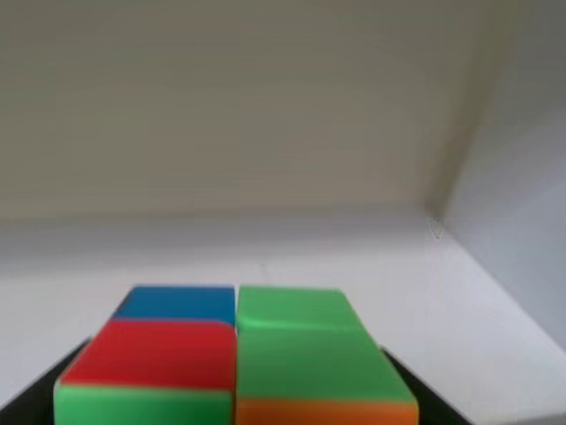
(1) Tell me how far into the scene the spot at 206,45 sits, measured from the camera. Report lengths in cm. Digits only.
Solution: 30.9
(2) How far into the scene is the spot at 310,222, counting from the camera (cm)? Digits only.
Solution: 40.8
(3) Depth reading at the spot at 232,283 (cm)? Digits only.
Solution: 33.1
(4) Tell me the distance from the viewpoint to the spot at 92,30. Report lengths in cm. Digits only.
Solution: 28.1
(5) closer to camera: the spot at 500,115 or the spot at 411,340?
Solution: spot at 411,340
